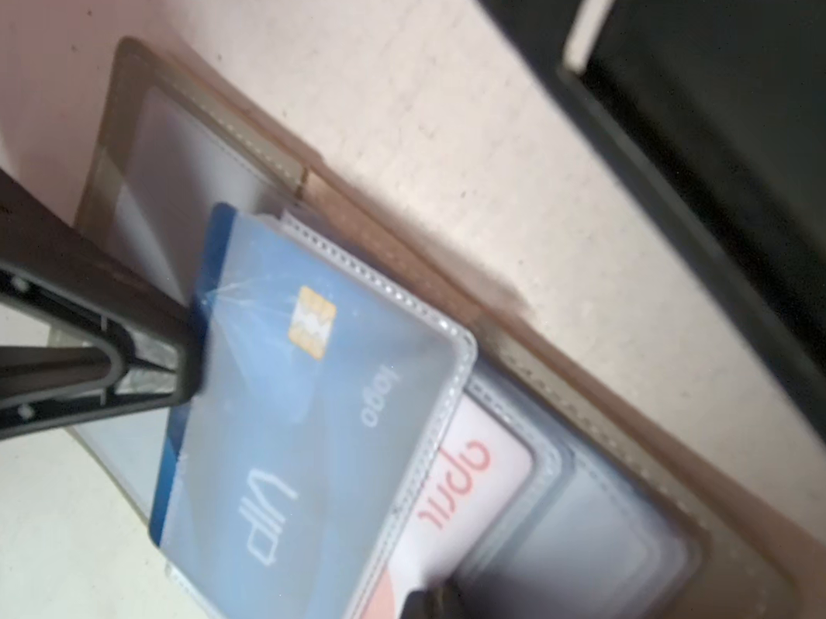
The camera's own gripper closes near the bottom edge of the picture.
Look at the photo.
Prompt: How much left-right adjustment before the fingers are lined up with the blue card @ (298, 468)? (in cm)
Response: 2.6 cm to the left

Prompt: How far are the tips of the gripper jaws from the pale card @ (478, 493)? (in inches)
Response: approximately 1.0 in

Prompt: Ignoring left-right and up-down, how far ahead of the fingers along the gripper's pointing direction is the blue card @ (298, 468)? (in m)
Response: approximately 0.018 m

